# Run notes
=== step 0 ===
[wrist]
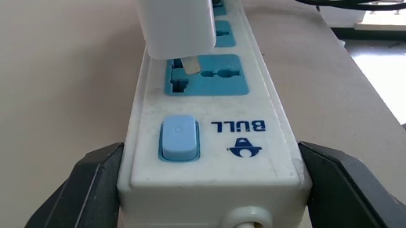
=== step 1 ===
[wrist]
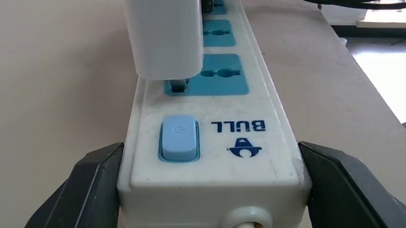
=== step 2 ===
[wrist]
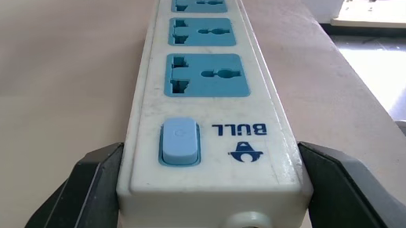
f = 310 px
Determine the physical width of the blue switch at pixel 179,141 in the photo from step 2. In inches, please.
Probably around 0.5 in.
